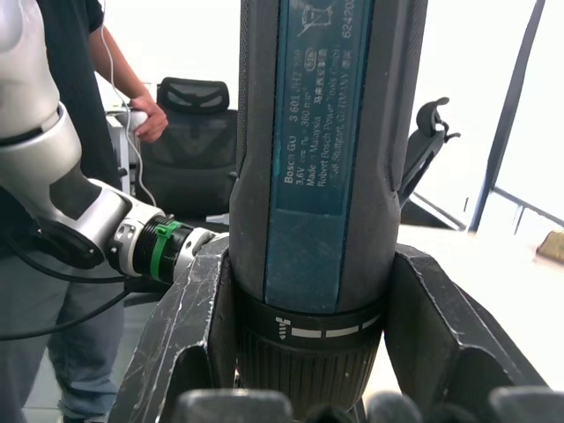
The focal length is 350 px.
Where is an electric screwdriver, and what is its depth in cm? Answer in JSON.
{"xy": [328, 75], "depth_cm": 5.9}
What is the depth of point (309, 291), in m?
0.07
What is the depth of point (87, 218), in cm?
30.2
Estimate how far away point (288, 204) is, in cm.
6.5
